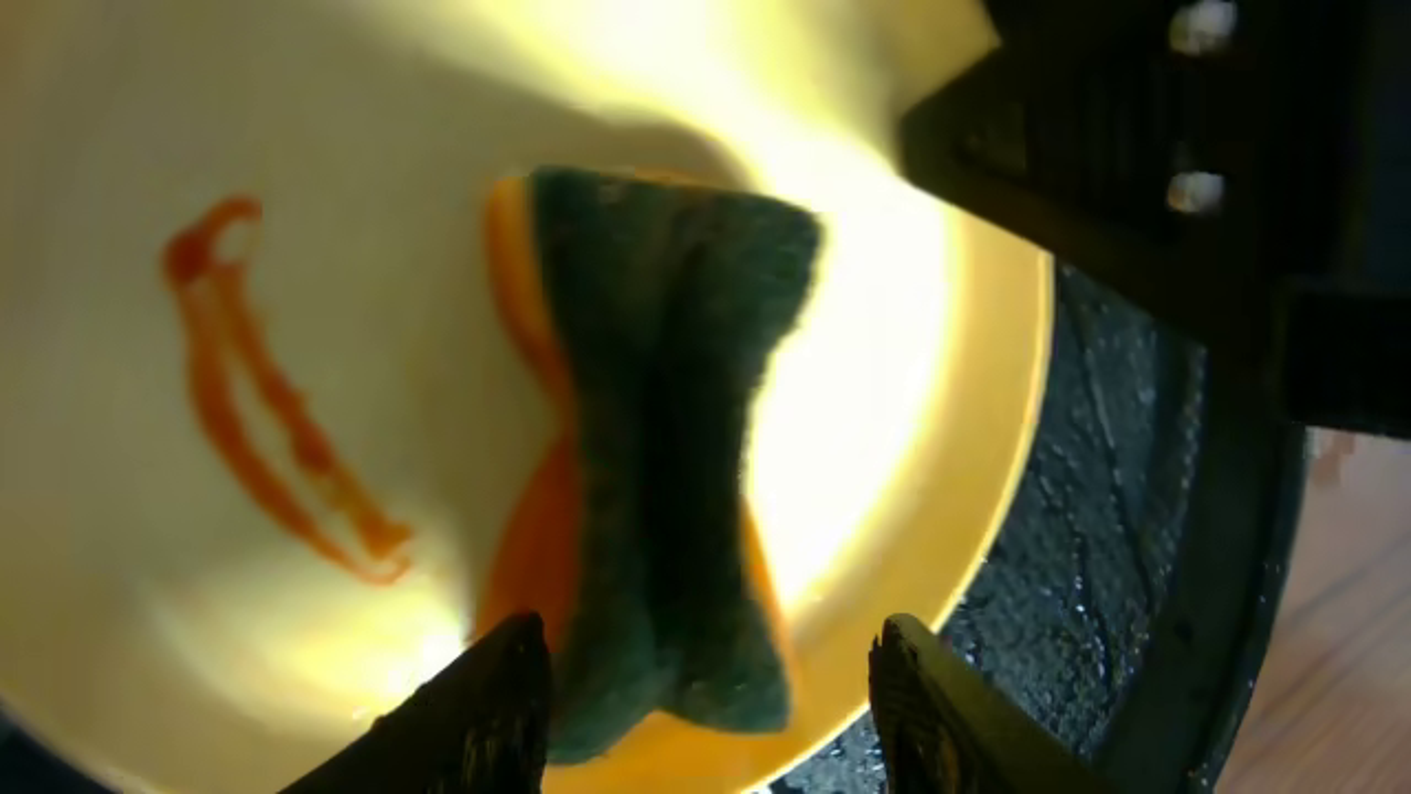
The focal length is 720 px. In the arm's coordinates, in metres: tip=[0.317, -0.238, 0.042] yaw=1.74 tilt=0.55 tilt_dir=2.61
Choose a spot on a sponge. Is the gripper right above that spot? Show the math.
Sponge: pixel (649, 267)
Going straight down, the gripper lands at: (665, 610)
Gap right in the image: about -0.004 m
Gap up in the image: about 0.052 m
Image right, in the arm's axes = (cos(yaw), sin(yaw)) = (cos(1.74), sin(1.74)) = (-0.168, 0.986)
Image up, in the arm's axes = (-sin(yaw), cos(yaw)) = (-0.986, -0.168)
Move = gap right * image right + gap up * image up = -0.004 * (-0.168, 0.986) + 0.052 * (-0.986, -0.168) = (-0.051, -0.013) m
New position = tip + move = (0.317, -0.238) + (-0.051, -0.013) = (0.266, -0.251) m
Length of the move = sqrt((-0.051)^2 + (-0.013)^2) = 0.053 m
Lined up (within 0.02 m)? 0.053 >= 0.02, so no
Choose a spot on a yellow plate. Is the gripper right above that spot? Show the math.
Yellow plate: pixel (208, 658)
Going straight down, the gripper lands at: (665, 610)
Gap right in the image: about -0.069 m
Gap up in the image: about -0.010 m
Image right, in the arm's axes = (cos(yaw), sin(yaw)) = (cos(1.74), sin(1.74)) = (-0.168, 0.986)
Image up, in the arm's axes = (-sin(yaw), cos(yaw)) = (-0.986, -0.168)
Move = gap right * image right + gap up * image up = -0.069 * (-0.168, 0.986) + (-0.010) * (-0.986, -0.168) = (0.021, -0.066) m
New position = tip + move = (0.317, -0.238) + (0.021, -0.066) = (0.338, -0.304) m
Length of the move = sqrt(0.021^2 + (-0.066)^2) = 0.069 m
Lined up (within 0.02 m)? 0.069 >= 0.02, so no
